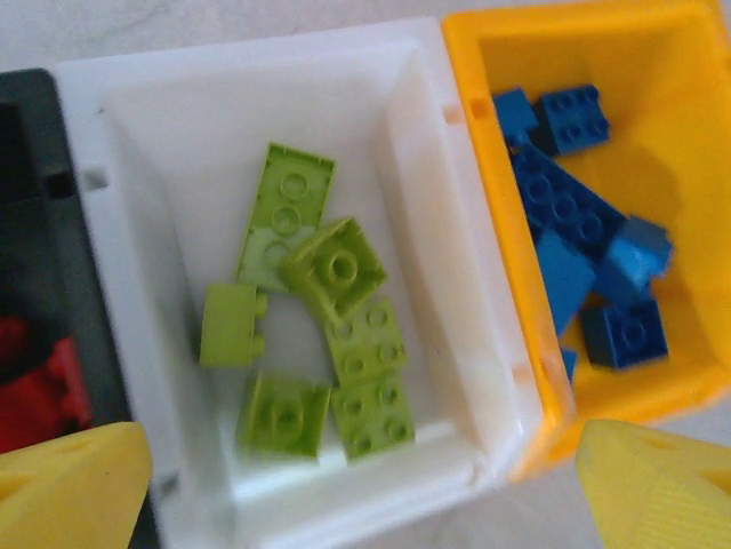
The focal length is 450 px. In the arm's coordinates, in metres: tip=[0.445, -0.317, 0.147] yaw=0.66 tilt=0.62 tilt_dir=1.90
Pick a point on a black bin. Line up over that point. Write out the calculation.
Black bin: at (34, 229)
Where the gripper would land: (308, 389)
Offset right in the picture ≈ -0.115 m
Offset up in the picture ≈ 0.069 m
Picture right, in the arm's axes = (cos(yaw), sin(yaw)) = (cos(0.66), sin(0.66)) = (0.790, 0.613)
Picture up, in the arm's axes = (-sin(yaw), cos(yaw)) = (-0.613, 0.790)
Move = offset right × picture right + offset up × picture up = -0.115 × (0.790, 0.613) + 0.069 × (-0.613, 0.790) = (-0.133, -0.016) m
Target = tip + move = (0.445, -0.317) + (-0.133, -0.016) = (0.312, -0.333) m
Length of the move = √((-0.133)² + (-0.016)²) = 0.134 m
Lined up before moving (within 0.02 m)? 0.134 ≥ 0.02, so no
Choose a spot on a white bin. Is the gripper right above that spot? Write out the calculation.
White bin: at (417, 172)
Where the gripper would land: (308, 389)
Offset right in the picture ≈ 0.037 m
Offset up in the picture ≈ 0.084 m
Picture right, in the arm's axes = (cos(yaw), sin(yaw)) = (cos(0.66), sin(0.66)) = (0.790, 0.613)
Picture up, in the arm's axes = (-sin(yaw), cos(yaw)) = (-0.613, 0.790)
Move = offset right × picture right + offset up × picture up = 0.037 × (0.790, 0.613) + 0.084 × (-0.613, 0.790) = (-0.022, 0.089) m
Target = tip + move = (0.445, -0.317) + (-0.022, 0.089) = (0.423, -0.228) m
Length of the move = √((-0.022)² + 0.089²) = 0.092 m
Lined up (within 0.02 m)? 0.092 ≥ 0.02, so no
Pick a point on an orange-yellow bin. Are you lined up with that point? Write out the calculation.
Orange-yellow bin: at (685, 69)
Where the gripper would land: (308, 389)
Offset right in the picture ≈ 0.145 m
Offset up in the picture ≈ 0.127 m
Picture right, in the arm's axes = (cos(yaw), sin(yaw)) = (cos(0.66), sin(0.66)) = (0.790, 0.613)
Picture up, in the arm's axes = (-sin(yaw), cos(yaw)) = (-0.613, 0.790)
Move = offset right × picture right + offset up × picture up = 0.145 × (0.790, 0.613) + 0.127 × (-0.613, 0.790) = (0.037, 0.189) m
Target = tip + move = (0.445, -0.317) + (0.037, 0.189) = (0.482, -0.128) m
Length of the move = √(0.037² + 0.189²) = 0.193 m
Lined up (within 0.02 m)? 0.193 ≥ 0.02, so no
